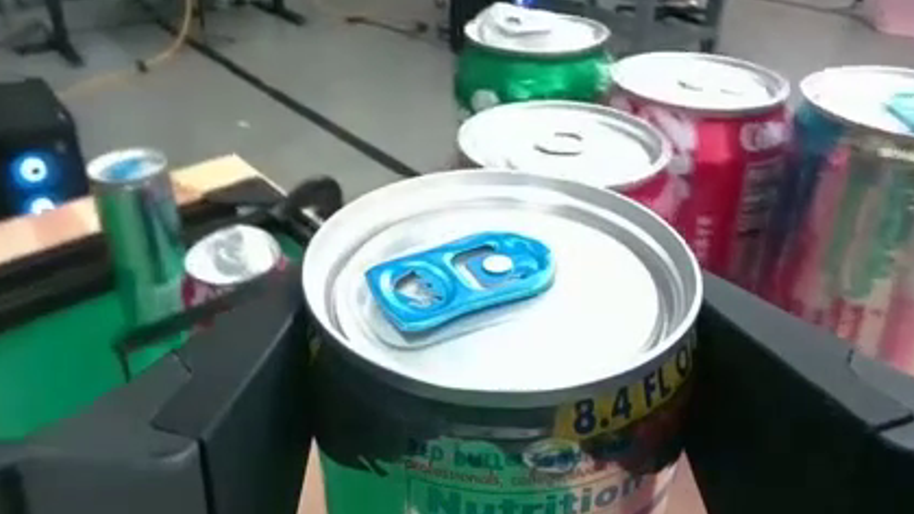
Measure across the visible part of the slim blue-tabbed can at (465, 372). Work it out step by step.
Actual size ~ 4.6 cm
Edge pixels: (312, 372), (693, 372)
Size in pixels = 693 - 312 = 381 px
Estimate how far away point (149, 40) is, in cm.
397.2
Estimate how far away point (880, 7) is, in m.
3.765
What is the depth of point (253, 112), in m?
2.999
